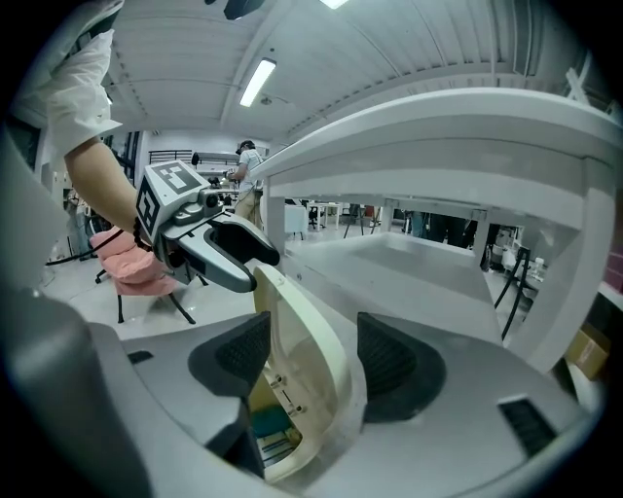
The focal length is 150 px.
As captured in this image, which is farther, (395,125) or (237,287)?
(237,287)

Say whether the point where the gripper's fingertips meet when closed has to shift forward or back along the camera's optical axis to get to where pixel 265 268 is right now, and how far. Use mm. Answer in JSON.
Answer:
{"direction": "forward", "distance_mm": 53}

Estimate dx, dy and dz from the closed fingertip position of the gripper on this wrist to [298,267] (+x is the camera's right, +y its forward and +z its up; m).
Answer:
(-0.031, 0.225, -0.004)

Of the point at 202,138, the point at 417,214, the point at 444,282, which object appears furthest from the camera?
the point at 202,138

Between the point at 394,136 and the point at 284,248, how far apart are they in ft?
1.151

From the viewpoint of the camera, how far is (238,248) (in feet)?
0.676

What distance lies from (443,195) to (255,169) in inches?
14.00

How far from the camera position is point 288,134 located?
12.415ft

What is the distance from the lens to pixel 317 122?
292.2 centimetres

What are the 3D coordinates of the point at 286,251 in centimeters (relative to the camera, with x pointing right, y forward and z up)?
(-7.7, 39.4, -2.2)

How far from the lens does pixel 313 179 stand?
210 millimetres

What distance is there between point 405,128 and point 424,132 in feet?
0.056

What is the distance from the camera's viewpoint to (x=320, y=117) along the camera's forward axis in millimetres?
2732

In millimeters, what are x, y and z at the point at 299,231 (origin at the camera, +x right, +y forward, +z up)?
(-303, 2789, 235)

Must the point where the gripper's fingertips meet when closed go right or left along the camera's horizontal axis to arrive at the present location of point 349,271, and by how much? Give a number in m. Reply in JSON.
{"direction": "right", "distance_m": 0.076}

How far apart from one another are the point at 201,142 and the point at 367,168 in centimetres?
524.7

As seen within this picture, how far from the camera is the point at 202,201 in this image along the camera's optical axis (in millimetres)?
161

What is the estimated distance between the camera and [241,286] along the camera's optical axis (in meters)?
0.143

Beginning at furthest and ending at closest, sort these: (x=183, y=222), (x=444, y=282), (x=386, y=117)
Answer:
1. (x=444, y=282)
2. (x=183, y=222)
3. (x=386, y=117)

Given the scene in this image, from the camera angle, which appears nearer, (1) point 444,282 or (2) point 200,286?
(1) point 444,282

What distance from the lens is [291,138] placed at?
3854 mm

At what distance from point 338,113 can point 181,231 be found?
3.660 metres

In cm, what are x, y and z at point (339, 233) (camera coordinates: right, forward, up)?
(61.3, 368.9, 23.7)

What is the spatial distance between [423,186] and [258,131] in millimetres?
4818

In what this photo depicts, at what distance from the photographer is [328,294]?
0.259m

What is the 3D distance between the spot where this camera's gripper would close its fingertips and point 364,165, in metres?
0.153

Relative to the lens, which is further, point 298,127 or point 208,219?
point 298,127
